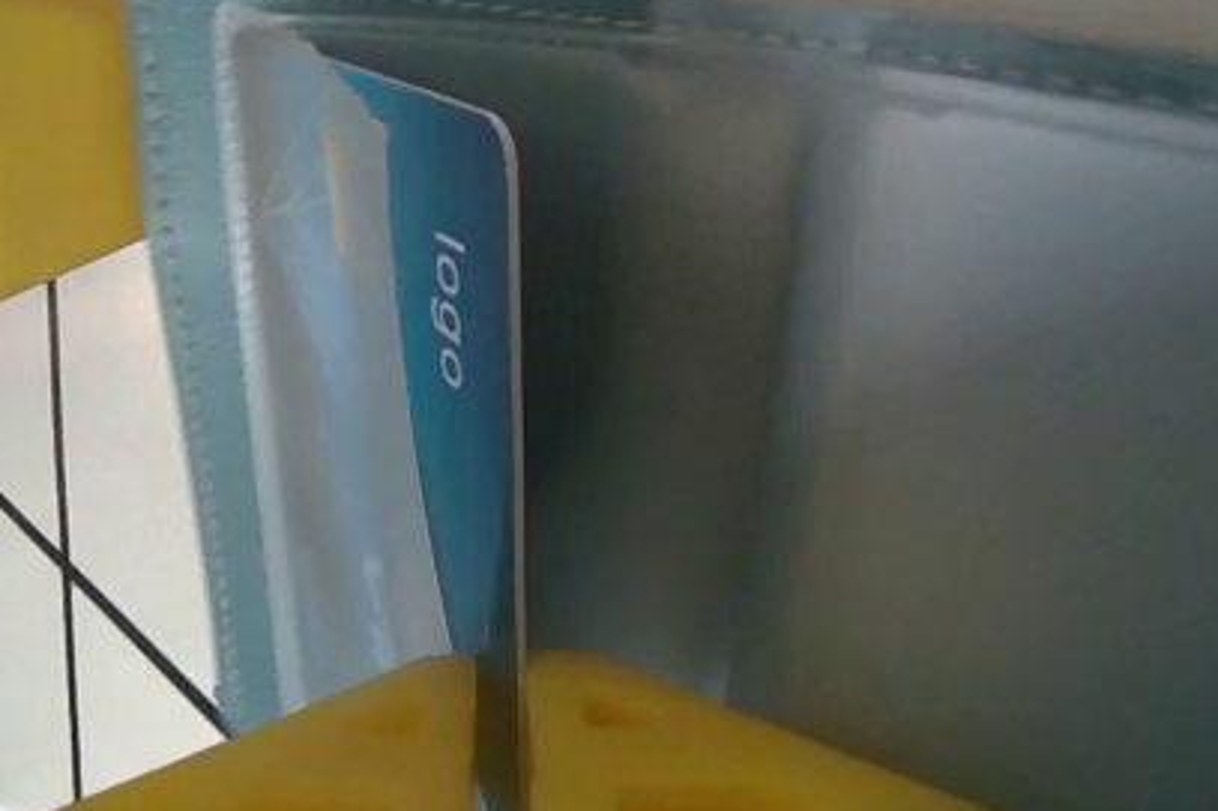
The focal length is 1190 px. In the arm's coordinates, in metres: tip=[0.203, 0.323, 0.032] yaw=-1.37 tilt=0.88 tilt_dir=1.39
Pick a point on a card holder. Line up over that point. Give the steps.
Card holder: pixel (980, 423)
Where the gripper would land: (677, 629)
Error right in the picture ≈ 0.026 m
Error up in the picture ≈ 0.024 m
Picture right, in the arm's axes = (cos(yaw), sin(yaw)) = (cos(-1.37), sin(-1.37)) = (0.199, -0.980)
Picture up, in the arm's axes = (-sin(yaw), cos(yaw)) = (0.980, 0.199)
Move = error right × picture right + error up × picture up = 0.026 × (0.199, -0.980) + 0.024 × (0.980, 0.199) = (0.029, -0.021) m
New position = tip + move = (0.203, 0.323) + (0.029, -0.021) = (0.232, 0.302) m
Distance to move = √(0.029² + (-0.021)²) = 0.036 m
Already lined up (within 0.02 m)? 0.036 ≥ 0.02, so no
